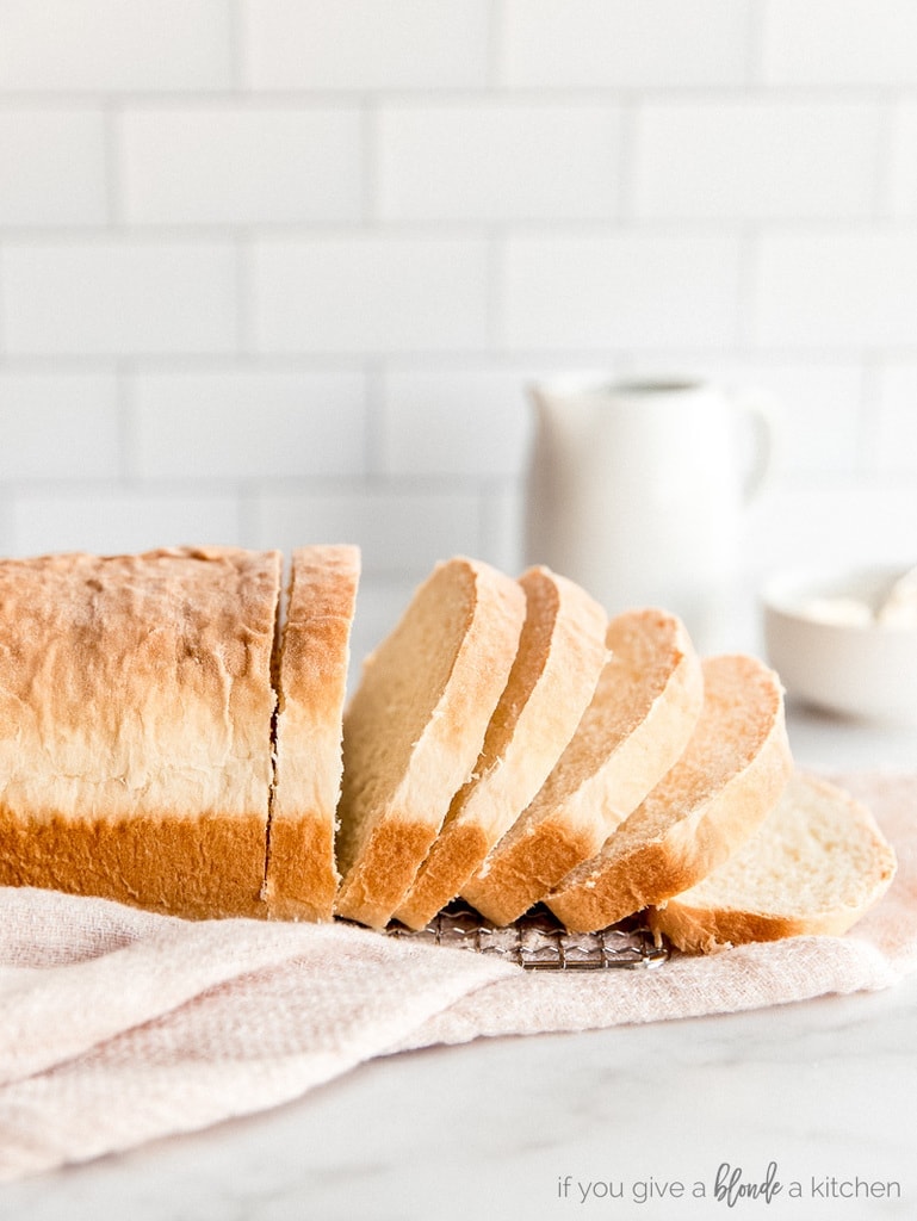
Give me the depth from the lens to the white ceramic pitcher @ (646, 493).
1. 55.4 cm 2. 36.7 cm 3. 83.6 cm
3
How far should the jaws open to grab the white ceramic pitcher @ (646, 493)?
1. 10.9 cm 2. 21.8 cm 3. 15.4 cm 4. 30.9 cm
1
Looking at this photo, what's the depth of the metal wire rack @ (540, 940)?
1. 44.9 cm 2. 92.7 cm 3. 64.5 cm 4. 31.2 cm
3
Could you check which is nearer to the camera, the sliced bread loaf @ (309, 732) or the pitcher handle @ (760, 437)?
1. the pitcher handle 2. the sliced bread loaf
2
